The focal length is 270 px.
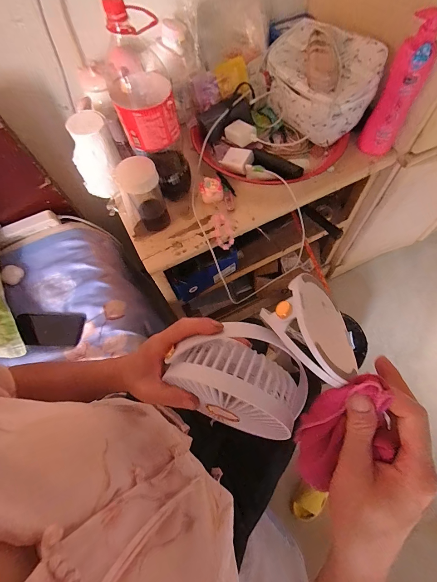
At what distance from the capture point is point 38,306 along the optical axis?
71.4cm

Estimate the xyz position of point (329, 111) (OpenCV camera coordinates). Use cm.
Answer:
(24.4, -38.3, 59.4)

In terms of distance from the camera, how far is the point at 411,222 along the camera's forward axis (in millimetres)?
984

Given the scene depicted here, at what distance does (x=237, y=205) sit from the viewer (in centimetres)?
64.4

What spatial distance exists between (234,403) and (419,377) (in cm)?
118.2

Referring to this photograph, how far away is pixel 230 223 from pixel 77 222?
0.464 meters

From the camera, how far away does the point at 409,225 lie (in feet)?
3.277

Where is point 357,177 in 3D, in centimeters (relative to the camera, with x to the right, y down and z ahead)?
(35.0, -27.7, 66.5)

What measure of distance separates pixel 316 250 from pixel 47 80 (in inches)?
35.94

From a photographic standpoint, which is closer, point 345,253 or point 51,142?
point 51,142

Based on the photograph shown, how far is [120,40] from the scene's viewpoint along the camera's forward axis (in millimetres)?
594

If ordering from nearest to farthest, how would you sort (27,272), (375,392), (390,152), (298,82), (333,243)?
1. (375,392)
2. (298,82)
3. (390,152)
4. (27,272)
5. (333,243)

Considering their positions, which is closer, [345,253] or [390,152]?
[390,152]

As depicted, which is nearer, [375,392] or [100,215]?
[375,392]

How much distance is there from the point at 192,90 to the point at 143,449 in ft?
2.433

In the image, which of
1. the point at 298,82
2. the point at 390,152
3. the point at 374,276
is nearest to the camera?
the point at 298,82

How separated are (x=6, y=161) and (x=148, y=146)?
35.6 centimetres

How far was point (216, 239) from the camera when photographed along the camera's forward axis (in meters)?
0.619

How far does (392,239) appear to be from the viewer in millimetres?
1059

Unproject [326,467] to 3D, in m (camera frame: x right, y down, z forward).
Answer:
(0.092, 0.151, 0.215)

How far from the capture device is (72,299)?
0.715 meters

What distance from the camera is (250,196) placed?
643mm

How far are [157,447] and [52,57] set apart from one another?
2.574 feet
